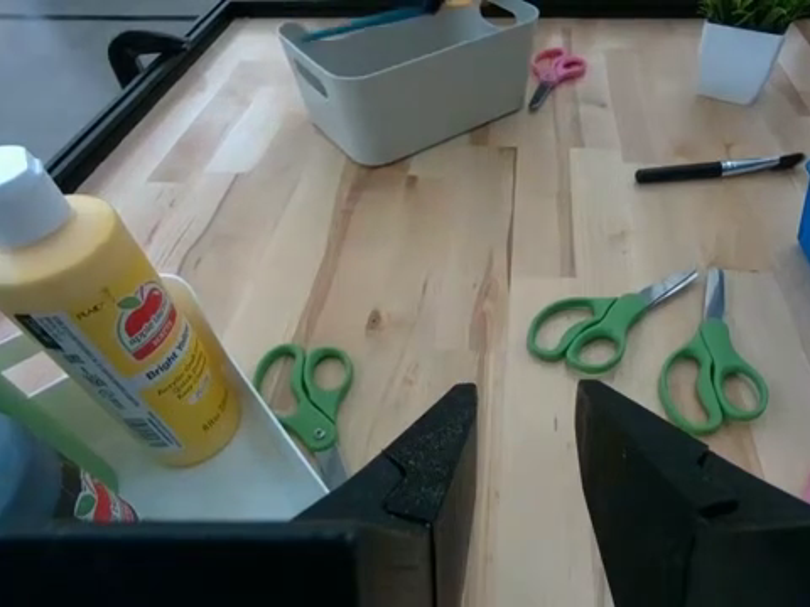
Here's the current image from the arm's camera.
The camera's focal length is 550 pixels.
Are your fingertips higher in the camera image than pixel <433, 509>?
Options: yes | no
yes
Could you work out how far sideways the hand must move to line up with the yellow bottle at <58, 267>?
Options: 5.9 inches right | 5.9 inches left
5.9 inches left
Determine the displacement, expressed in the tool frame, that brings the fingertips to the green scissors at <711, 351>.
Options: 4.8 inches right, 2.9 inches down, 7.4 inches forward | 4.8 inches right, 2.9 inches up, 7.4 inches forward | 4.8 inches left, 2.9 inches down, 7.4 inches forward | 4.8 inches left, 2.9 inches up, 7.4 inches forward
4.8 inches right, 2.9 inches down, 7.4 inches forward
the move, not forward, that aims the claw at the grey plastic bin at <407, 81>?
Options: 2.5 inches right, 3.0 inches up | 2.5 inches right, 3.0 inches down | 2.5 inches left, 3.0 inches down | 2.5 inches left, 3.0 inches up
2.5 inches left, 3.0 inches up
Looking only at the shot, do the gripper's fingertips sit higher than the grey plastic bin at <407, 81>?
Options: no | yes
no
